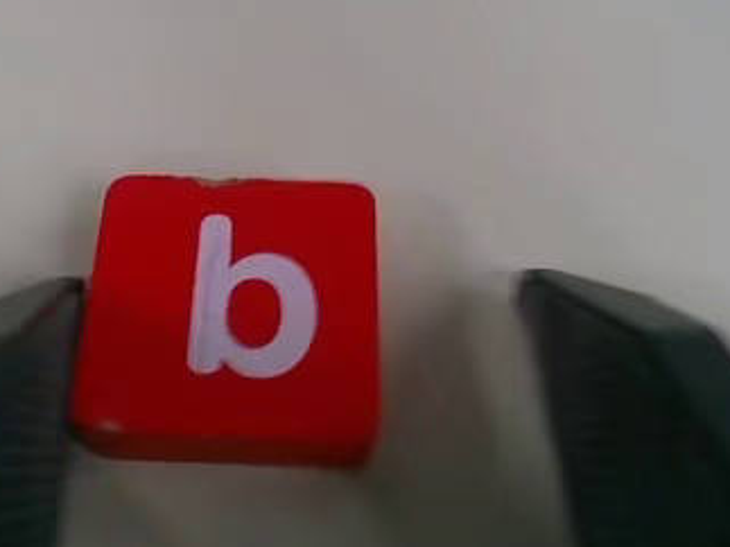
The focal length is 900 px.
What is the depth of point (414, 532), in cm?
9.9
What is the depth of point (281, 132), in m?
0.123
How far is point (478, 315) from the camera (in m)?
0.112
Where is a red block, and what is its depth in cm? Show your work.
Location: (231, 324)
Edge pixels: (87, 314), (376, 326)
Apparent span = √((376 − 87)² + (326 − 314)²) = 289 px
Real span ≈ 3.2 cm
Distance = focal length × real span ÷ apparent span = 900 × 3.2 ÷ 289 = 10.0 cm
